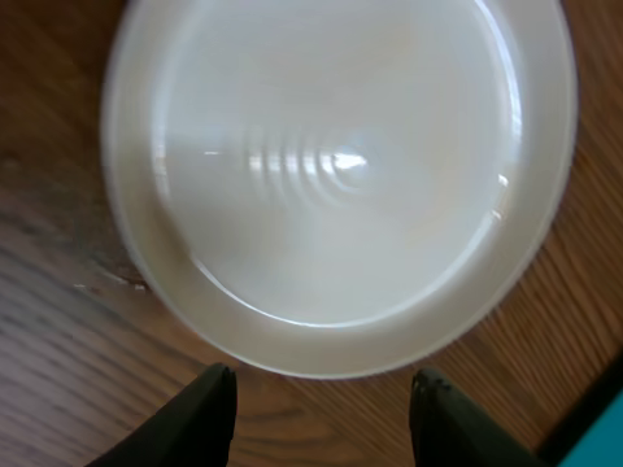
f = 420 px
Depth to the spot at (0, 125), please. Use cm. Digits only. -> 14.4
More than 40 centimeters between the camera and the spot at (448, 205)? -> no
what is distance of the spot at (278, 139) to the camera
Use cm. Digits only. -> 16.5
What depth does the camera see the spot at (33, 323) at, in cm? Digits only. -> 16.5
